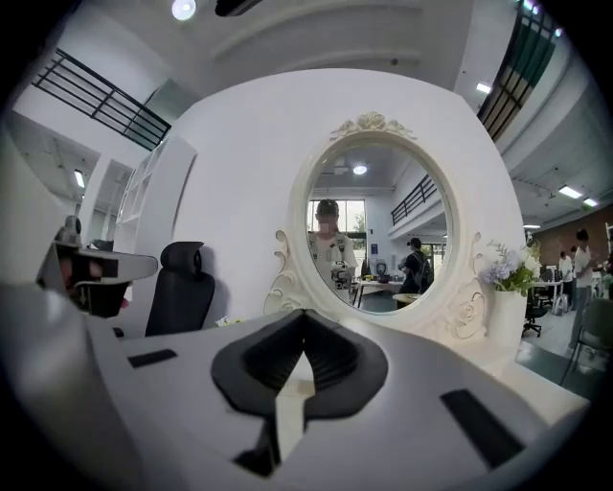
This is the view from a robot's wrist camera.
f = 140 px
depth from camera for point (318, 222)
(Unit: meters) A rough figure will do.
About 0.43 meters.

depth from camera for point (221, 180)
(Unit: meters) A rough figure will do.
Approximately 0.69 meters.

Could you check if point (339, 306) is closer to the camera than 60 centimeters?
yes

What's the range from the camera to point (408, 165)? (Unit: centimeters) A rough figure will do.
Somewhere near 40 centimeters.

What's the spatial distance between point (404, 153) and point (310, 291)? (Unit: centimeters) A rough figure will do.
55 centimeters

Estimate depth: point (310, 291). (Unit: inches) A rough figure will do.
It's roughly 14 inches from the lens.

